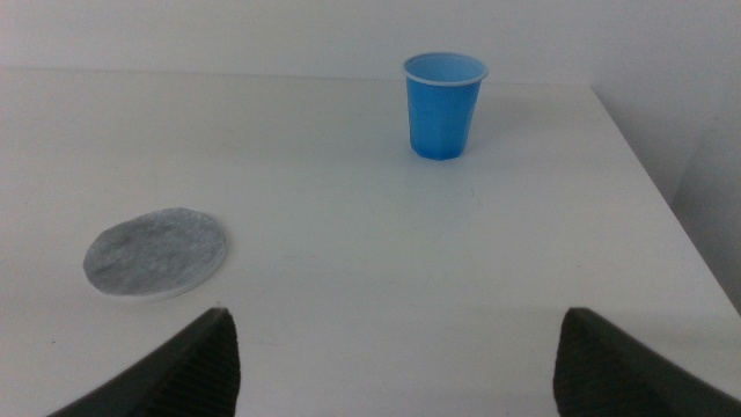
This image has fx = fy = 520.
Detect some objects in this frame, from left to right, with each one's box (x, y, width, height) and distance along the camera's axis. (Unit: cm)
gray fabric pad: [83, 209, 143, 92], 35.1 cm
blue plastic cup: [403, 52, 84, 108], 41.2 cm

